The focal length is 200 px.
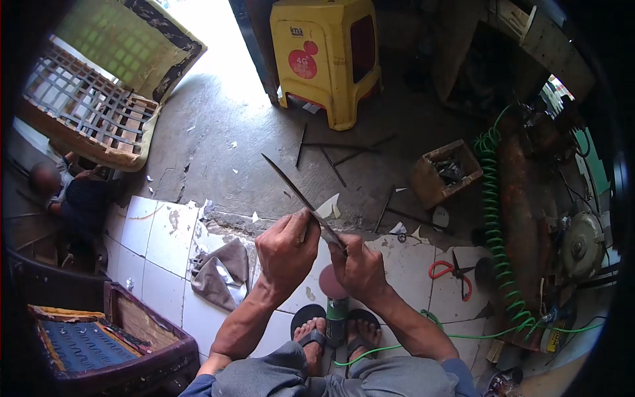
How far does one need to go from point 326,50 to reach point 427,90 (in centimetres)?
53.9

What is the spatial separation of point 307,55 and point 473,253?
867mm

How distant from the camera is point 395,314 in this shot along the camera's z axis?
29.7cm

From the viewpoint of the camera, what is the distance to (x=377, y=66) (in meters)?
0.634

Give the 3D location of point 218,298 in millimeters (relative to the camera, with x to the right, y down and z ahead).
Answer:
(-331, 326, 586)

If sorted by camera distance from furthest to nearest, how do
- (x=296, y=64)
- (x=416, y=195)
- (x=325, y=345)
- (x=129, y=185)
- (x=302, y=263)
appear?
(x=129, y=185) → (x=416, y=195) → (x=296, y=64) → (x=325, y=345) → (x=302, y=263)

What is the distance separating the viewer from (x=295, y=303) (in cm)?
58.3

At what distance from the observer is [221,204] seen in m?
0.729

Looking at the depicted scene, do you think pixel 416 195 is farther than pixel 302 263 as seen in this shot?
Yes

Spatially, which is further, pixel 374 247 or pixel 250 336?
pixel 374 247

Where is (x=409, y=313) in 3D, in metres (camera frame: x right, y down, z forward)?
(0.169, 0.196, 0.295)

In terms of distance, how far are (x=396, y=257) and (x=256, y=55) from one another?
0.858 meters

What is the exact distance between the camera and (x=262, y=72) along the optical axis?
66.1cm

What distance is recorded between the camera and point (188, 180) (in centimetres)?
78.3

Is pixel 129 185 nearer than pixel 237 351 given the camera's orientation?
No

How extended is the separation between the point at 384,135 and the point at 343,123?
0.567ft

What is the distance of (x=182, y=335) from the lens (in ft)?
1.764

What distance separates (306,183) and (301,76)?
384 millimetres

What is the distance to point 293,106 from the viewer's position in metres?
0.828

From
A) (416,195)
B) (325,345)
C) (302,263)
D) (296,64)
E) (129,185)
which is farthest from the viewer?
(129,185)

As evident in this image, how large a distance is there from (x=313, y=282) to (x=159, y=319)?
685 mm

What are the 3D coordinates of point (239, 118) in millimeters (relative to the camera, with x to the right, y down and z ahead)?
(-352, -395, 843)

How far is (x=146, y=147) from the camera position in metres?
0.791
